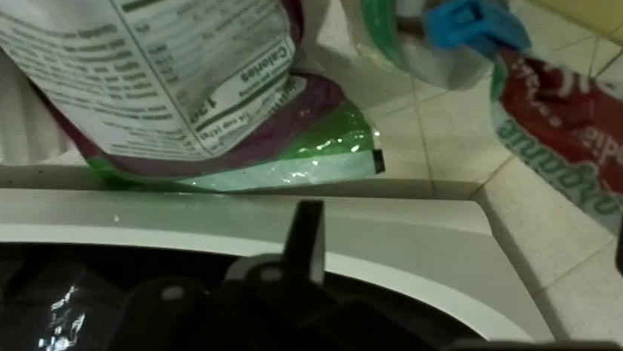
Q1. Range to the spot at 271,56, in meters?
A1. 0.191 m.

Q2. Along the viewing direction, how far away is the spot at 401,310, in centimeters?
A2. 29.1 cm.

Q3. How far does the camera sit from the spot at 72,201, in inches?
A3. 9.5 in.

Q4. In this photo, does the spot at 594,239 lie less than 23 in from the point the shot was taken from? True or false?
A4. True.

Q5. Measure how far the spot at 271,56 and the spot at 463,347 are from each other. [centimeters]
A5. 12.5 cm.

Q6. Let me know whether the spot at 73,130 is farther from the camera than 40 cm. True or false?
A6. False.

